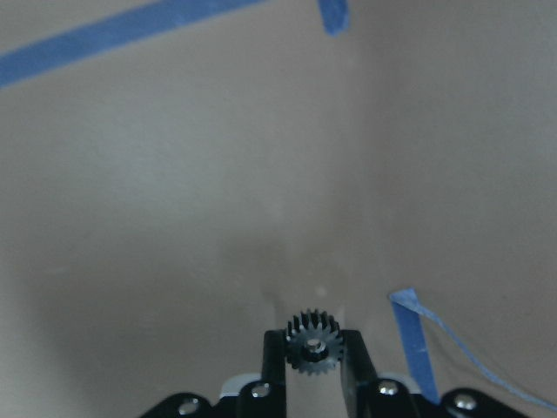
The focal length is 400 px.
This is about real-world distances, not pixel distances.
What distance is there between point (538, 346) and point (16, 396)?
9.05 inches

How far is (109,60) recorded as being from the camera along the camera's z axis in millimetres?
142

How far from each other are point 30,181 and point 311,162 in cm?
10.6

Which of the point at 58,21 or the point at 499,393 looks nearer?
the point at 58,21

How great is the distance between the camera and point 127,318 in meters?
0.167

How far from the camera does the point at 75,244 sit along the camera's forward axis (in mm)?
159

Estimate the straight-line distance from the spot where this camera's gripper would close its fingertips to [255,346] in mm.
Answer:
26

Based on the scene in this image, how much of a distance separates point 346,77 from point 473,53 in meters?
0.047

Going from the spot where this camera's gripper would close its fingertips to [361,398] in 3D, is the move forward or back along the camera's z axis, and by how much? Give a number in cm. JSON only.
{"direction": "back", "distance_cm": 5.0}

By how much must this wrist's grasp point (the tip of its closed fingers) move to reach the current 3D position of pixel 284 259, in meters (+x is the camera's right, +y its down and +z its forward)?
(-0.011, -0.038, 0.003)

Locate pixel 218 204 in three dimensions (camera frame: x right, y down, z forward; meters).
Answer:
(-0.024, -0.002, 0.157)

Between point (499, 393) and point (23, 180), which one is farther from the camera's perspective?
point (499, 393)

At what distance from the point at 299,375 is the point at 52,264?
10.8 centimetres

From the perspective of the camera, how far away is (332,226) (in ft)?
0.526

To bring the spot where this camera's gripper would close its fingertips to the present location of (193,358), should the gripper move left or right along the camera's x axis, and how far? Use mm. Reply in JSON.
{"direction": "left", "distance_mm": 50}

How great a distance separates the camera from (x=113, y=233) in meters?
0.158

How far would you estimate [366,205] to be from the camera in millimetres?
159

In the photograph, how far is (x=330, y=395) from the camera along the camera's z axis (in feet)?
0.404

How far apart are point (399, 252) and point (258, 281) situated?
0.058m

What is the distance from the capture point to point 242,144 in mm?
151

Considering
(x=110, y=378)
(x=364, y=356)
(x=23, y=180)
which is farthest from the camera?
(x=110, y=378)

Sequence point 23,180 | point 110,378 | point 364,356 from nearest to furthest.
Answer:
1. point 364,356
2. point 23,180
3. point 110,378

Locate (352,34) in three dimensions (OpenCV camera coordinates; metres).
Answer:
(0.025, -0.062, 0.143)

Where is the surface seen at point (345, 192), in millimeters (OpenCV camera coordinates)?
(25, -7, 157)

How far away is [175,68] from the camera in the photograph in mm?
144

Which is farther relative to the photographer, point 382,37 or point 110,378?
point 110,378
